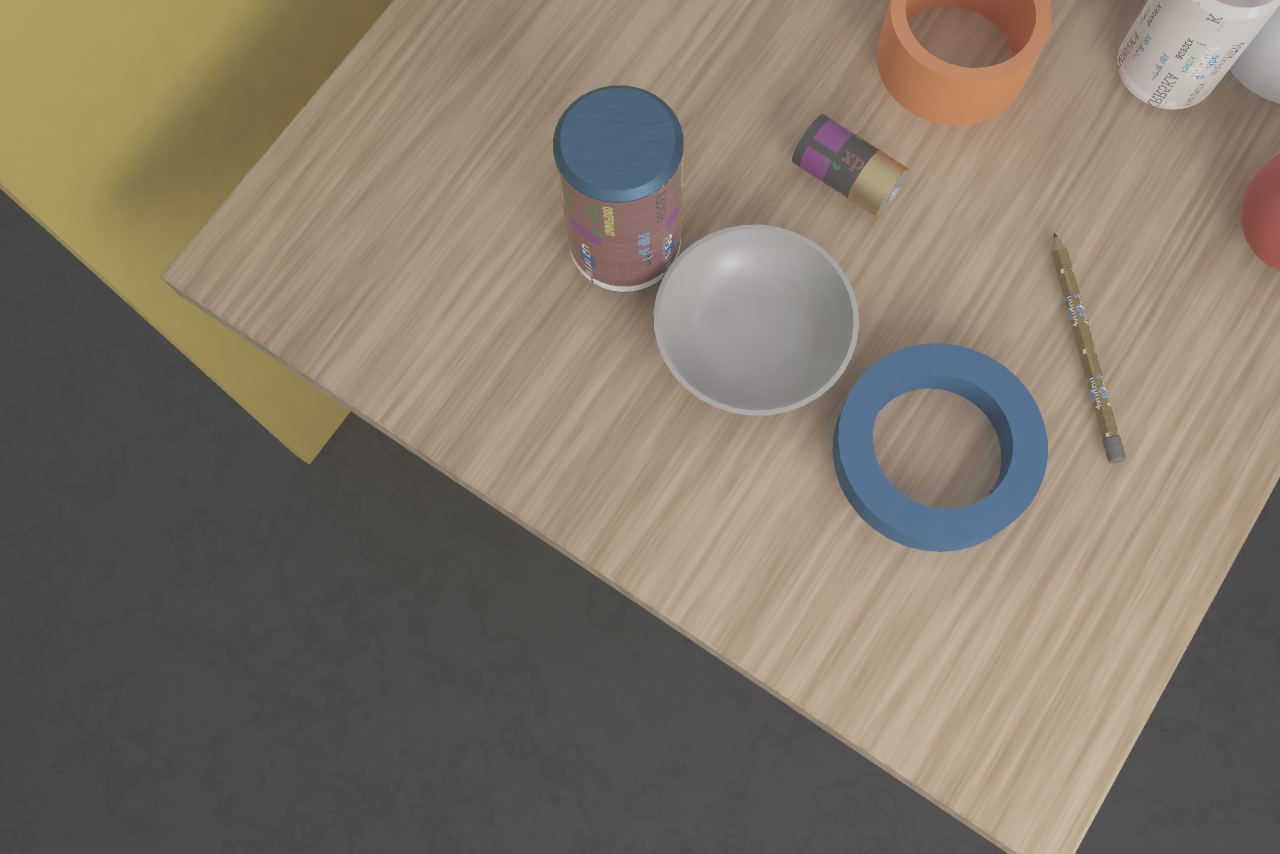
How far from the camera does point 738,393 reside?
682mm

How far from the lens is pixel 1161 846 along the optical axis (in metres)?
1.20

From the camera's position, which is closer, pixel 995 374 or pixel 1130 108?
pixel 995 374

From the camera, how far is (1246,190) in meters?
0.69

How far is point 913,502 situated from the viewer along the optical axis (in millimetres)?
646

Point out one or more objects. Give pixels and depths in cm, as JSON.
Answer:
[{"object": "pencil", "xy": [1087, 353], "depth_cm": 68.4}]

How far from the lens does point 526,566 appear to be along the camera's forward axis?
1.29 metres

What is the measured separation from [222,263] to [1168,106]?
22.75 inches

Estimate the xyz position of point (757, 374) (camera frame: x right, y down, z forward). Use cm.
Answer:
(6.7, -3.0, 69.0)

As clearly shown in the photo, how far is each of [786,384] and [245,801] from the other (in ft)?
2.72

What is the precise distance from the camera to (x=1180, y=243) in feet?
2.34

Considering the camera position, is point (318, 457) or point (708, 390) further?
point (318, 457)

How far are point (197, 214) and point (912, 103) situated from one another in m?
0.52

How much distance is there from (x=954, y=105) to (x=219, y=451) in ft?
3.02

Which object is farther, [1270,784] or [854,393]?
[1270,784]

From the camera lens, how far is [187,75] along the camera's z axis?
0.80 metres

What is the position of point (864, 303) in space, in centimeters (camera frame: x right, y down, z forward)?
(13.2, -7.2, 70.5)

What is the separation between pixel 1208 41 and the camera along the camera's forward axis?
667 mm
